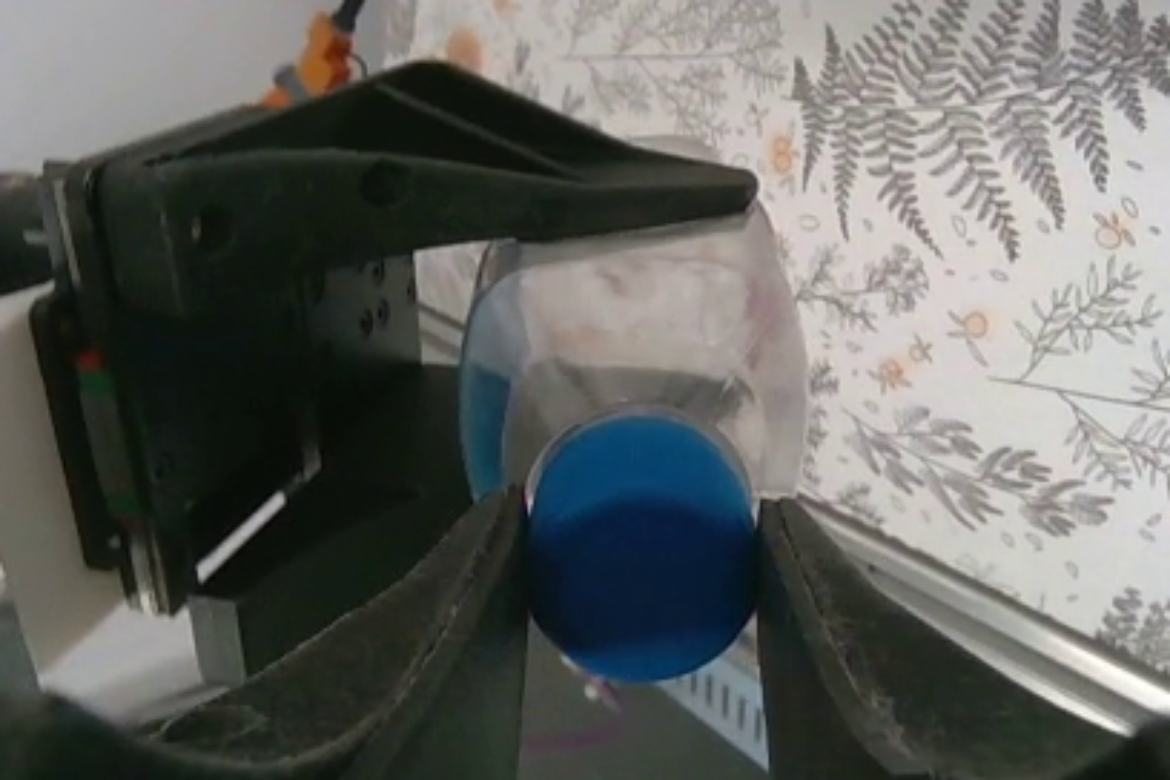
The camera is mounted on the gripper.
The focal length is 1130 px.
### Suppose the photo is turned upside down. Does the small round blue plastic cap at [638, 526] end up nearer the top than the bottle at [632, 359]?
yes

### Sweeping upward from the bottom border of the picture, would the bottle at [632, 359] be reached after the small round blue plastic cap at [638, 526]?
yes

